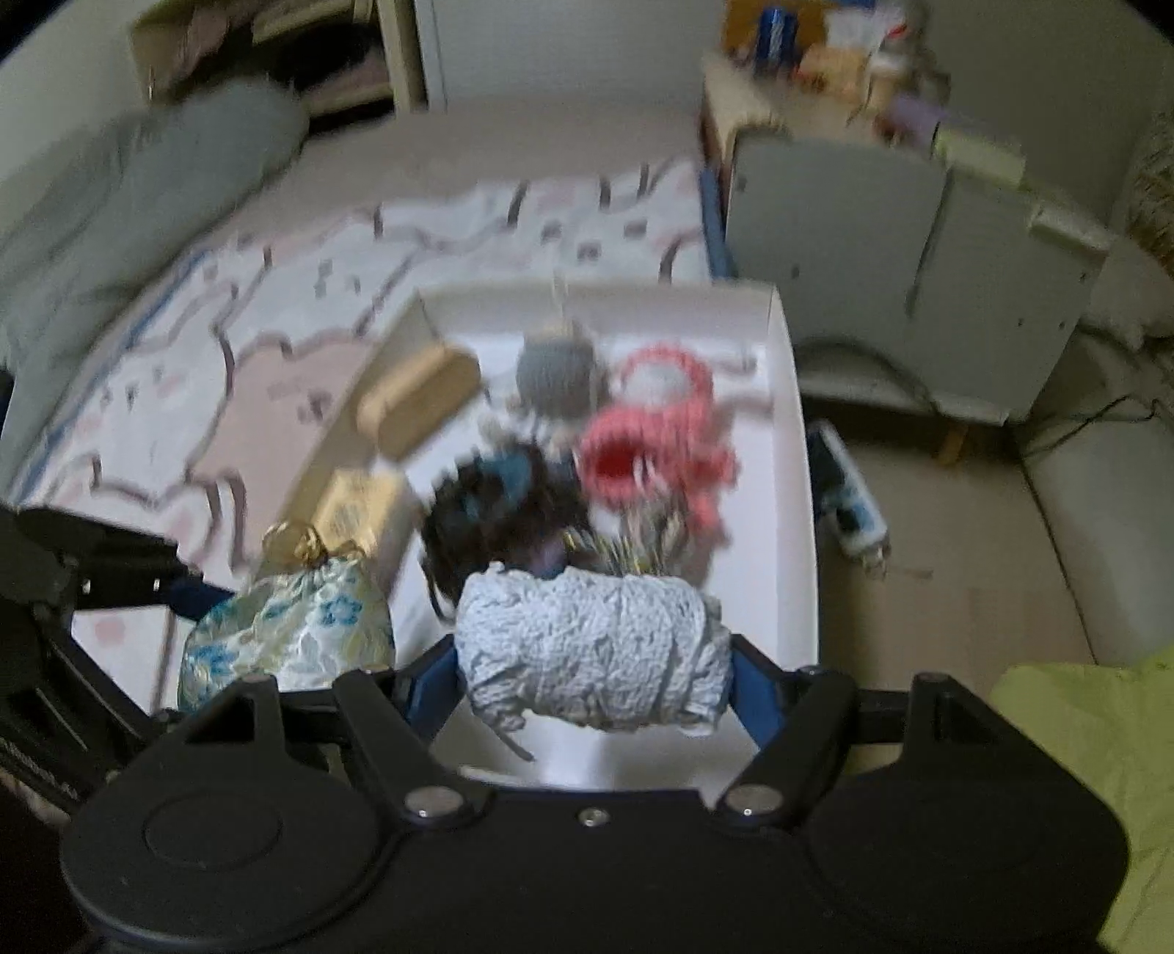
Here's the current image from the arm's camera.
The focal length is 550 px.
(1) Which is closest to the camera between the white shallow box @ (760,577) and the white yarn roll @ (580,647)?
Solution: white yarn roll
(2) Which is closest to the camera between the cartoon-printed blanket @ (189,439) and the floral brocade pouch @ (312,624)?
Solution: floral brocade pouch
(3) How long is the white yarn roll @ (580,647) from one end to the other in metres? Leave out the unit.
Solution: 0.06
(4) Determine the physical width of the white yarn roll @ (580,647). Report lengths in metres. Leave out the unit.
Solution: 0.04
